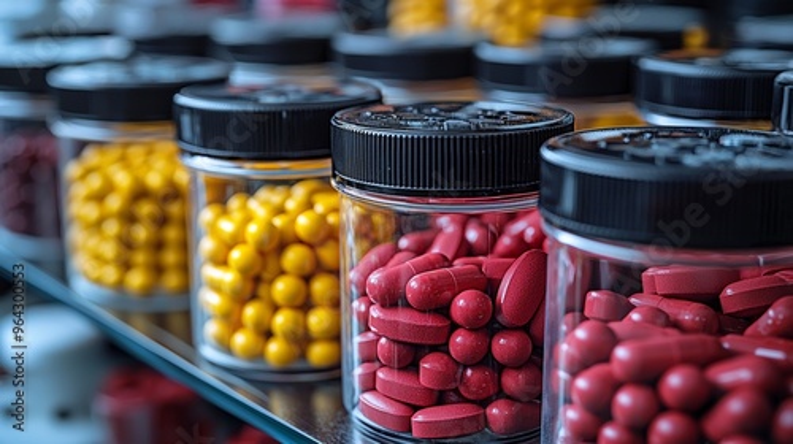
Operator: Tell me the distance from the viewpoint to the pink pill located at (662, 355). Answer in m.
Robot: Roughly 0.299 meters.
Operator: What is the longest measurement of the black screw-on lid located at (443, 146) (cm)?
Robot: Approximately 4.9 centimeters.
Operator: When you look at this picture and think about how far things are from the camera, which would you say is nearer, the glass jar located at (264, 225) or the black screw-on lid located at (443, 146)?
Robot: The closer one is the black screw-on lid.
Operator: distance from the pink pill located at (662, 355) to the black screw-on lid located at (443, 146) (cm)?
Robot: About 6.7 centimeters.
